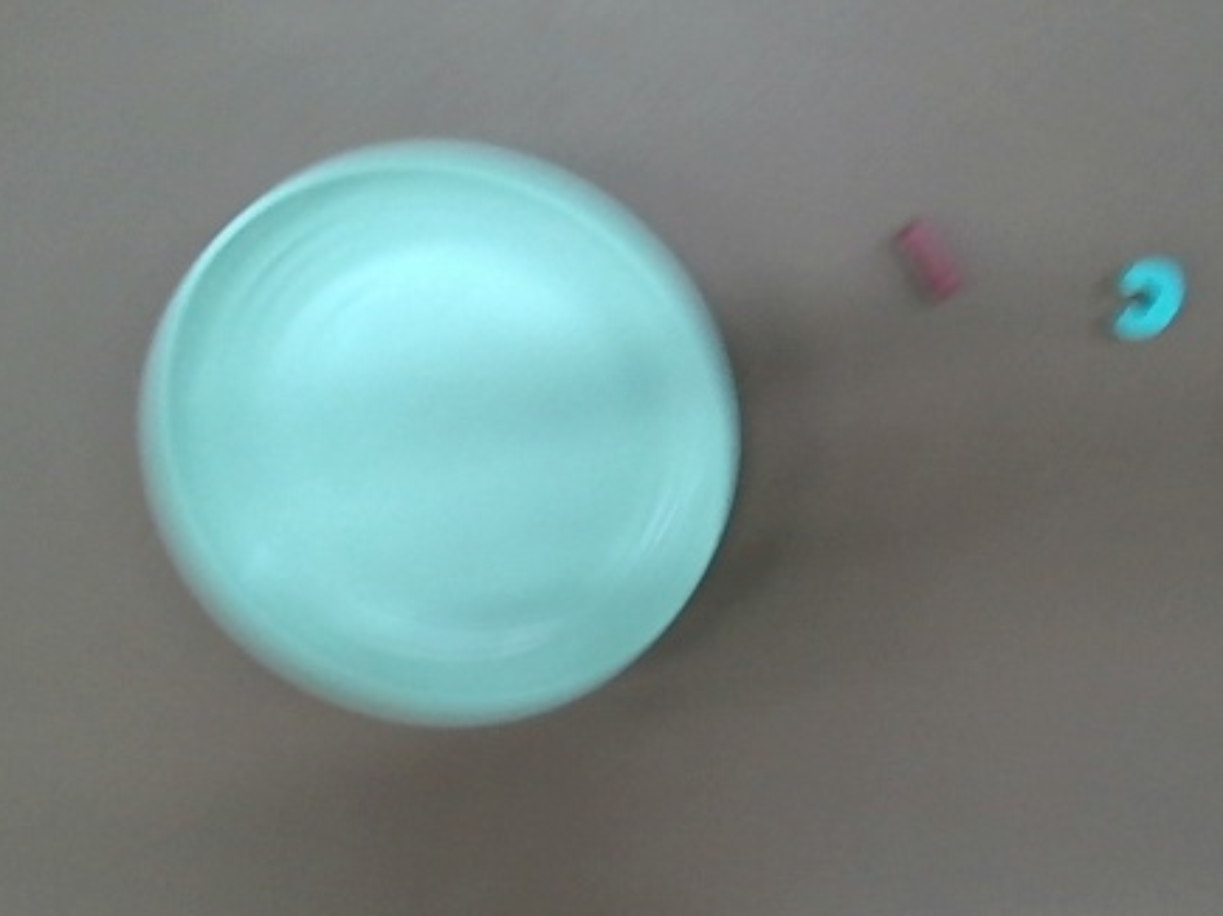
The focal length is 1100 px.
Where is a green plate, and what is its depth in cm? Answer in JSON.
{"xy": [443, 432], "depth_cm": 38.6}
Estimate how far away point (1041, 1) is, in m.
0.355
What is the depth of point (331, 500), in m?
0.392
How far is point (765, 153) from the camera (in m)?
0.367
